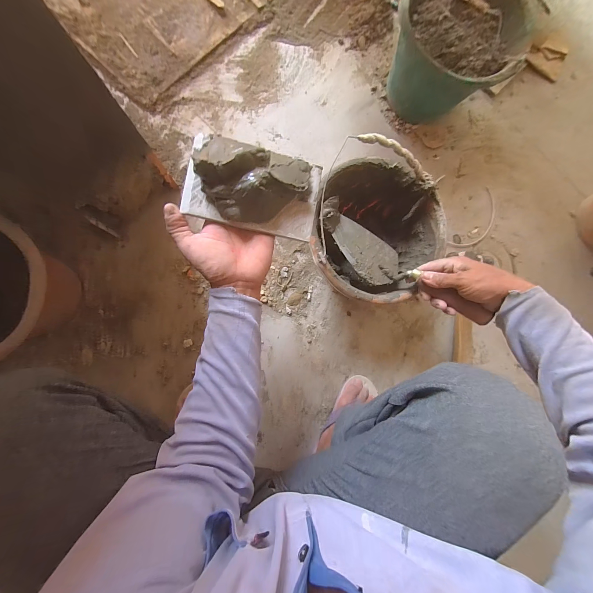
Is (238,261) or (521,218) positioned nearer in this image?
(238,261)

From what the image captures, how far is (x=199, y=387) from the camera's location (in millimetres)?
281

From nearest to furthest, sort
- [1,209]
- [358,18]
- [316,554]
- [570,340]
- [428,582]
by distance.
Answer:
1. [428,582]
2. [316,554]
3. [570,340]
4. [1,209]
5. [358,18]

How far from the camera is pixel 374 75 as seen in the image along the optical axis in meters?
0.644

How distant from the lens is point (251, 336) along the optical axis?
293 millimetres

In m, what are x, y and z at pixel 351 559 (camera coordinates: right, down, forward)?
(0.043, 0.206, 0.197)

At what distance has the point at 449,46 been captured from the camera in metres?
0.487

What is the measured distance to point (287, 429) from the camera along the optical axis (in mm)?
559

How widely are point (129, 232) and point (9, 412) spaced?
1.566ft

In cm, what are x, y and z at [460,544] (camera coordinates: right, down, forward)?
(13.2, 20.0, 20.3)

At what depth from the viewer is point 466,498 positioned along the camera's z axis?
0.638 ft

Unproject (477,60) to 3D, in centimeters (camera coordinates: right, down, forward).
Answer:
(34.6, -45.1, 48.2)

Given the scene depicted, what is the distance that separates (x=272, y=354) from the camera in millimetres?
572

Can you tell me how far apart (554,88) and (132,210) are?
1114 mm

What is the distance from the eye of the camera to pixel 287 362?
0.573 metres

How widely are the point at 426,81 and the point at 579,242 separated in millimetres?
568

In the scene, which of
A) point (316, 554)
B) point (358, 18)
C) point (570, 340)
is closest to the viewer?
point (316, 554)

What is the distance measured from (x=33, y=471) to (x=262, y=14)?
0.946 m

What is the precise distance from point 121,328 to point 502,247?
0.928 meters

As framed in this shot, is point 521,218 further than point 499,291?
Yes

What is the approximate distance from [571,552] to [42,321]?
0.807m

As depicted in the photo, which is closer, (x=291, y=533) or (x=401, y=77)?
(x=291, y=533)

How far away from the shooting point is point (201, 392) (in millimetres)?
277
